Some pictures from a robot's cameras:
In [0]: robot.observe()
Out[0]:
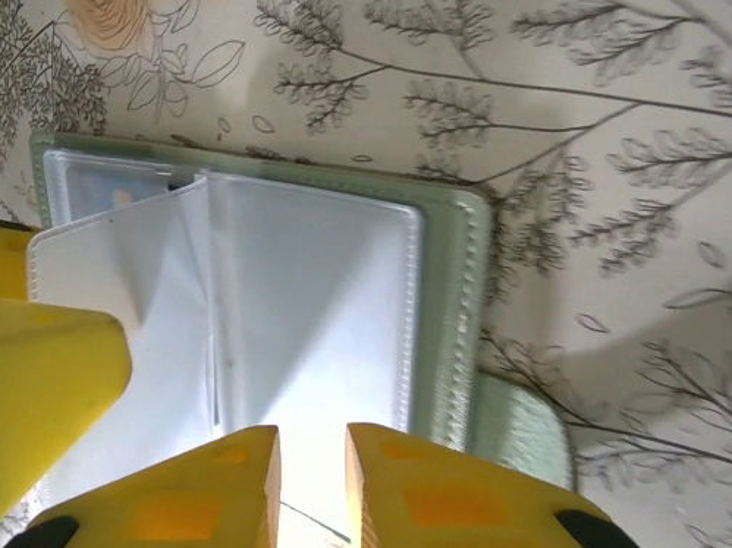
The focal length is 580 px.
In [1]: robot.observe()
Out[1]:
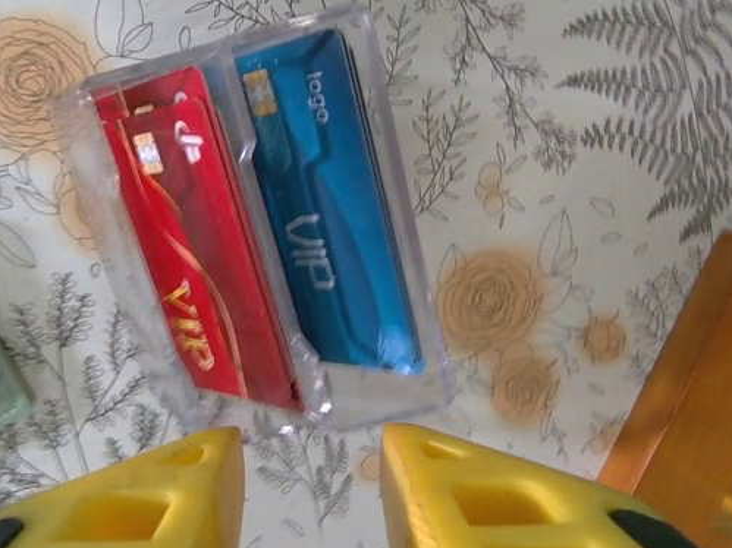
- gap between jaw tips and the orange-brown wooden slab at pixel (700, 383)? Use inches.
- ~8.1 in
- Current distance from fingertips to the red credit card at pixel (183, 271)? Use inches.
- ~3.2 in
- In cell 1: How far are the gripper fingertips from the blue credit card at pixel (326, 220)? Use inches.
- ~2.6 in
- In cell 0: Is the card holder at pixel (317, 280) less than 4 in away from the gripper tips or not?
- yes
